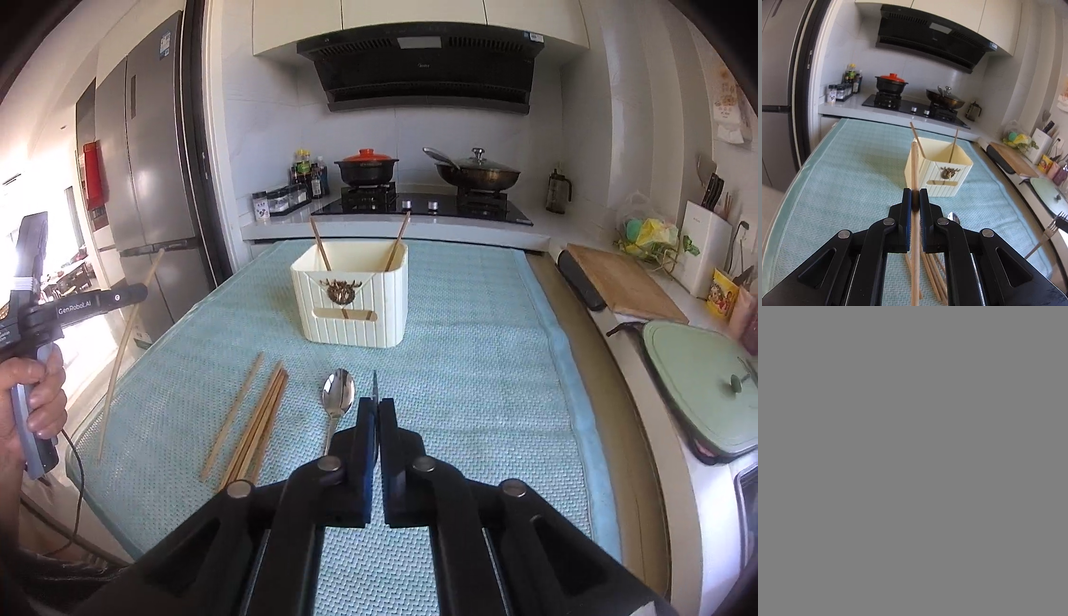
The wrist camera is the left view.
(1) Give the depth of the teal mat seen at (474, 370) relative to the camera.
(A) 780 mm
(B) 390 mm
(C) 1559 mm
Solution: B
(2) From the camera, how far is the red-lidded pot seen at (367, 166)?
(A) 519 mm
(B) 941 mm
(C) 1706 mm
Solution: B
(3) For this photo, is the cream utensil holder seen at (350, 303) or the spot at (186, 307) closer to the camera?
(A) the spot at (186, 307)
(B) the cream utensil holder seen at (350, 303)
Solution: B
(4) Is the fridge seen at (152, 189) farther from the camera than the spot at (418, 116), or is it the other way around?
(A) the spot at (418, 116)
(B) the fridge seen at (152, 189)
Solution: A
(5) How far into the scene is the cutting board seen at (621, 279), counting from the camera?
(A) 429 mm
(B) 275 mm
Solution: A
(6) How far back from the lens is the wok seen at (476, 172)?
(A) 809 mm
(B) 456 mm
(C) 1433 mm
(D) 257 mm
Solution: A
